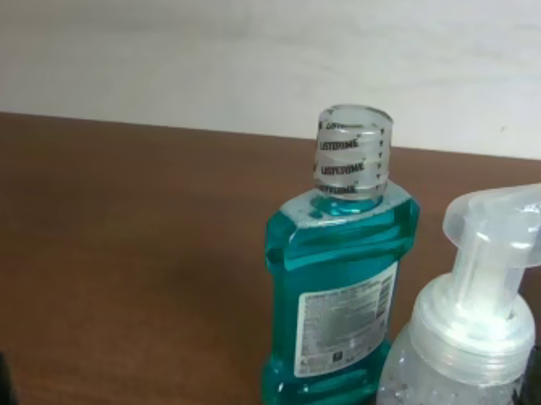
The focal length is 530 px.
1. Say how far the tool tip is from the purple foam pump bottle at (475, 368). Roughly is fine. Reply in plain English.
The purple foam pump bottle at (475, 368) sits 0.10 m from the gripper's fingertips.
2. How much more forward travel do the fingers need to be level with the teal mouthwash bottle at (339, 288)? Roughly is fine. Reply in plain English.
In the gripper's forward direction, the gap from the tips to the teal mouthwash bottle at (339, 288) measures 0.13 m.
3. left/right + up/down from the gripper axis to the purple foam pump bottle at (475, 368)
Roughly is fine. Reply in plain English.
To center the purple foam pump bottle at (475, 368) on the tool axis, the gripper moves 0.07 m right and 0.06 m down.
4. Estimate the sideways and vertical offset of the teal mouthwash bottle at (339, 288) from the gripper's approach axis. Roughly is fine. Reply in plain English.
In the tool frame, pointing the fingers straight at the teal mouthwash bottle at (339, 288) calls for a shift of 0.03 m right and 0.07 m down.
